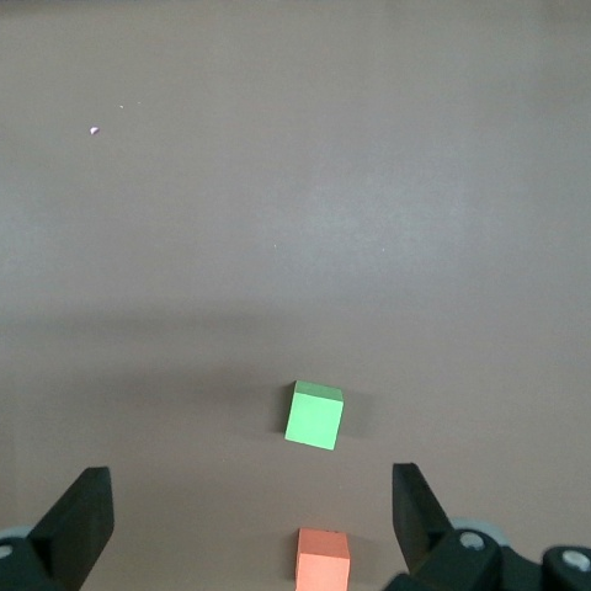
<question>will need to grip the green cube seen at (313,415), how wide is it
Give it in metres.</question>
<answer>Roughly 0.063 m.</answer>
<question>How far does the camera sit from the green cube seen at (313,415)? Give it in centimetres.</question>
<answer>I'd estimate 56.7 cm.</answer>
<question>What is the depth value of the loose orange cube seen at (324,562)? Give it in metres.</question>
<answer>Around 0.581 m.</answer>
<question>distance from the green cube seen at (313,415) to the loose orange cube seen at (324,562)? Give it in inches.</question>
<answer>It's about 7.3 in.</answer>
